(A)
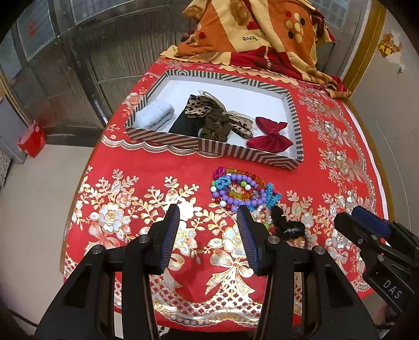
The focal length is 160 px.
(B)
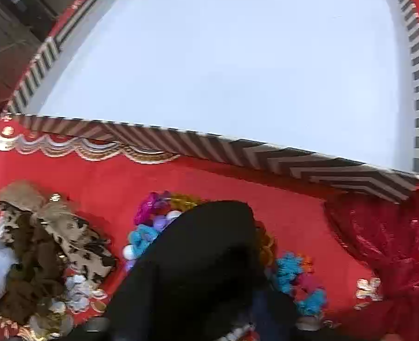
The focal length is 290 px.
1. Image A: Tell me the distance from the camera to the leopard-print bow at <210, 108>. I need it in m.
I'd say 0.29 metres.
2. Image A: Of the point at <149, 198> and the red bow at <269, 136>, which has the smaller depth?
That's the point at <149, 198>.
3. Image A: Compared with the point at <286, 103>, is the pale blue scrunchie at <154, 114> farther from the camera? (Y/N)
N
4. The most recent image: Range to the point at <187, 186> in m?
The depth is 0.17 metres.
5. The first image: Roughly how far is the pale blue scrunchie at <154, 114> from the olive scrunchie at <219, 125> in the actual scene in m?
They're about 0.12 metres apart.
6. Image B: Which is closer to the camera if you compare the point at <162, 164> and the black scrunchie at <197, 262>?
The black scrunchie at <197, 262>, I think.
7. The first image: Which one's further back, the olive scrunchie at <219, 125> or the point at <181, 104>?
It would be the point at <181, 104>.
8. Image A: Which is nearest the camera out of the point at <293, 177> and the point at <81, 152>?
The point at <293, 177>, by the look of it.
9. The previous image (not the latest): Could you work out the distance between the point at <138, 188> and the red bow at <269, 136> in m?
Roughly 0.25 metres in a straight line.
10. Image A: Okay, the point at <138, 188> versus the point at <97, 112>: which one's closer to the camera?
The nearer one is the point at <138, 188>.
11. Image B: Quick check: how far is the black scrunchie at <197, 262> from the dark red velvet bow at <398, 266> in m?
About 0.09 metres, straight-line.
